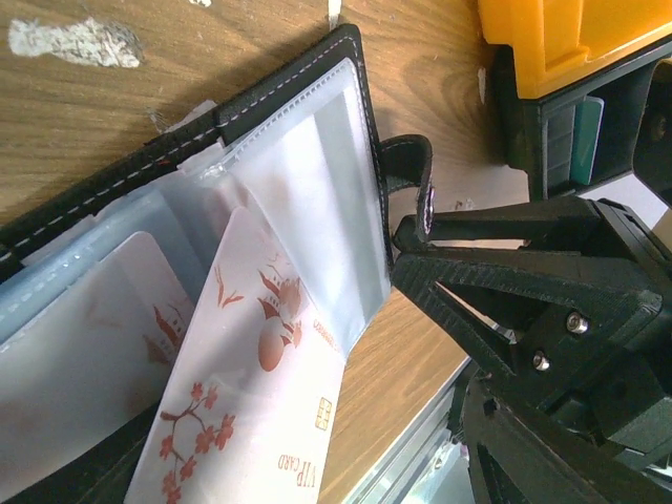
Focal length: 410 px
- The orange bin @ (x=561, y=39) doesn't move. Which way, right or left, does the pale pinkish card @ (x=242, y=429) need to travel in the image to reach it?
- right
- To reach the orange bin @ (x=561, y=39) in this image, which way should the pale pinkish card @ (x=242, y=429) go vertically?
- up
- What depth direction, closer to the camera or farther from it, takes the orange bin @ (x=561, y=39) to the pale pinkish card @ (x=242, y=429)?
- closer
